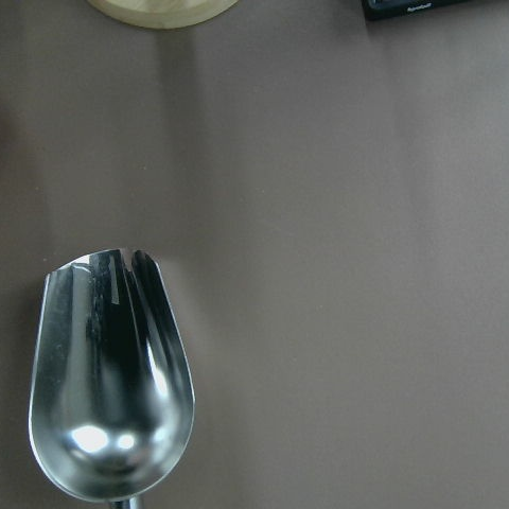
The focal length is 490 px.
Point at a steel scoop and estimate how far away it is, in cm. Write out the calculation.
Location: (108, 382)
Opposite edges: (32, 372), (192, 384)
Size in pixels = sqrt((192 - 32)^2 + (384 - 372)^2) = 160 px
Physical size: about 9.5 cm
Depth = focal length * physical size / size in pixels = 490 * 9.5 / 160 = 29.1 cm
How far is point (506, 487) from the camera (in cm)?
33.5
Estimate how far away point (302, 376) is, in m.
0.330
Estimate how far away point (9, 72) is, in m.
0.321
